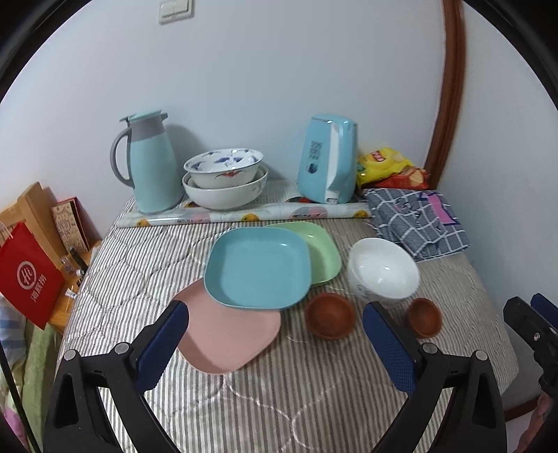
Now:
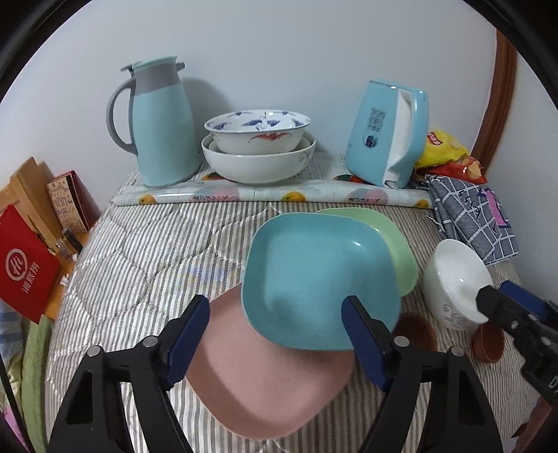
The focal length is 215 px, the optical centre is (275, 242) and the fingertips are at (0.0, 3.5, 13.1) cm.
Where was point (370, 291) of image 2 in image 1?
[292, 277]
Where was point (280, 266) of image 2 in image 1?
[232, 264]
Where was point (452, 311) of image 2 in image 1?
[364, 290]
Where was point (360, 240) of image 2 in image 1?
[286, 242]
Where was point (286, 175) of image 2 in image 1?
[245, 201]
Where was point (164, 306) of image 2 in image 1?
[157, 295]
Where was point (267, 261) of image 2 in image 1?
[224, 261]
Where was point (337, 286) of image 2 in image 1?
[270, 275]
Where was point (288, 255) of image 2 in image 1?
[238, 256]
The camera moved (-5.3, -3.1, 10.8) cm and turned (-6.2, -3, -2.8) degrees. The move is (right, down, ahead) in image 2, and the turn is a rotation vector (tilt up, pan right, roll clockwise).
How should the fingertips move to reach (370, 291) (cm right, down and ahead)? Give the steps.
In image 1: (292, 277)
Lens distortion: too large to triangulate
Depth: about 19.2 cm
Right of the camera: about 9.3 cm
Down from the camera: about 4.8 cm
Offset = (right, down, depth) - fingertips = (9.3, 4.8, 19.2) - (0.0, 3.5, 13.1) = (9.3, 1.3, 6.1) cm
Would the fingertips close on that exact spot? no
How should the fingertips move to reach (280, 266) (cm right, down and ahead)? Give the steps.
In image 1: (232, 264)
Lens distortion: small
Corrected for the turn = (232, 264) rotated by (6.2, 3, 2.8) degrees = (243, 239)
Parallax in x = 243 - 280 = -37 px
Pixels from centre = 243 - 275 = -32 px
Depth = (focal length * move right - pixels from centre * move ahead) / parallax = (215 * (-5.3) - (-32) * 10.8) / (-37) = (-1139.5 - (-345.6)) / (-37) = -793.9 / (-37) = 21.5 cm
Right of the camera = (x - centre x) * depth / focal length = (280 - 275) * 21.5 / 215 = 0.5 cm
Down from the camera = (y - centre y) * depth / focal length = (266 - 242) * 21.5 / 215 = 2.4 cm
Offset = (right, down, depth) - fingertips = (0.5, 2.4, 21.5) - (0.0, 3.5, 13.1) = (0.5, -1.1, 8.4) cm
Would the fingertips close on that exact spot? no
